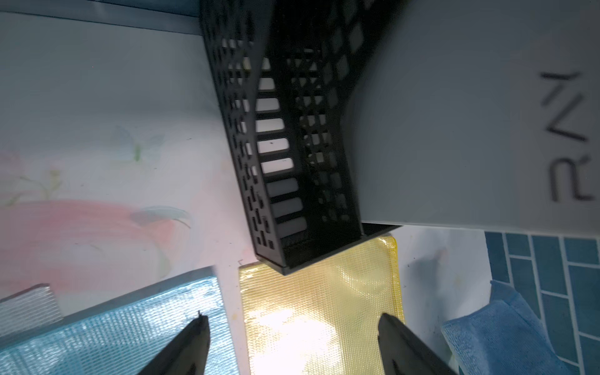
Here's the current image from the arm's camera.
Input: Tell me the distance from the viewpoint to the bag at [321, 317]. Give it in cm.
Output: About 27.0 cm
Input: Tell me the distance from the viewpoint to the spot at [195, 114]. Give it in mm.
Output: About 226 mm
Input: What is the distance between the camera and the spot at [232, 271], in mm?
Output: About 232 mm
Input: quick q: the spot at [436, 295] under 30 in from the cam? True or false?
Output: True
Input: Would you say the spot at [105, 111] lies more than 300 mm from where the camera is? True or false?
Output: False
